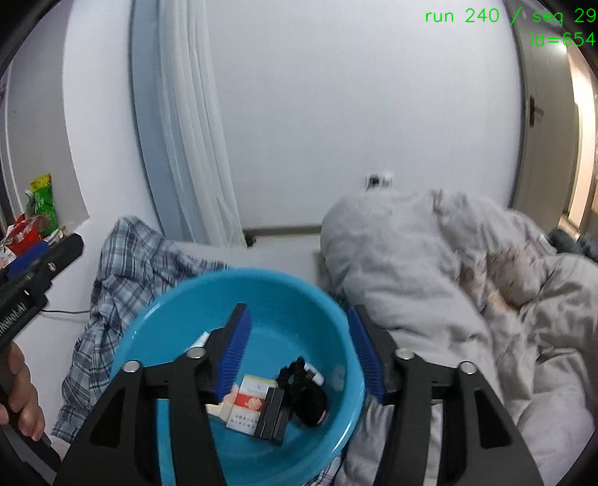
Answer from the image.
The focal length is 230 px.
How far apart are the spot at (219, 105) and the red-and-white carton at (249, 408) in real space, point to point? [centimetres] roughly 136.8 centimetres
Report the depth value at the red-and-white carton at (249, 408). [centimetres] Roughly 24.9 centimetres from the viewpoint.
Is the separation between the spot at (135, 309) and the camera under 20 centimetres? No
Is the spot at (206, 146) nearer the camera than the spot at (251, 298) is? No
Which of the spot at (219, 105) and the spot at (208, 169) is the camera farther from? The spot at (219, 105), I'd say.
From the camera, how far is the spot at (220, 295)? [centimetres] Looks like 37.2 centimetres.
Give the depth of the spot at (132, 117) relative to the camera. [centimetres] Roughly 58.6 centimetres.
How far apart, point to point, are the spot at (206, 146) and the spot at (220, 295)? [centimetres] The distance is about 64.6 centimetres.
